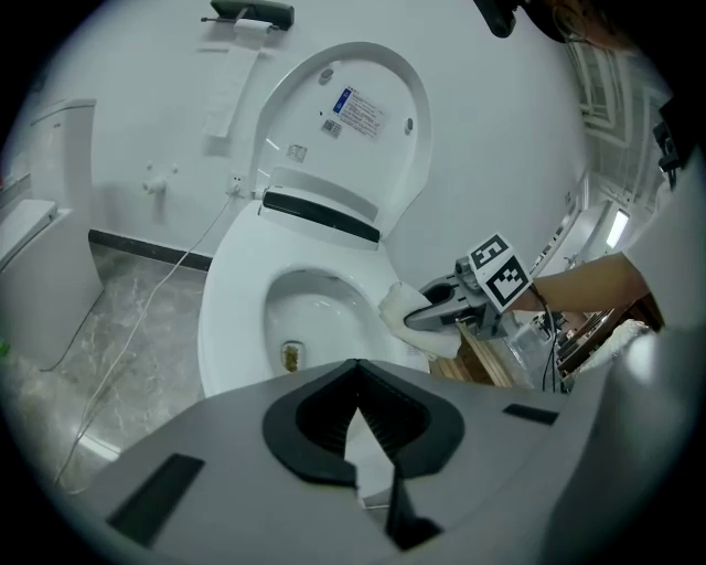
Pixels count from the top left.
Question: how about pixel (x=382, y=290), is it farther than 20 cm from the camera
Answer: Yes.

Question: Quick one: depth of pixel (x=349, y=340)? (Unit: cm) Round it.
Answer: 45

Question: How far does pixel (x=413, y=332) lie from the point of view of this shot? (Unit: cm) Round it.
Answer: 27

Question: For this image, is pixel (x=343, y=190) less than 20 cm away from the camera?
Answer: No.

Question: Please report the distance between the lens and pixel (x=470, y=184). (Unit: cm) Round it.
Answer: 68

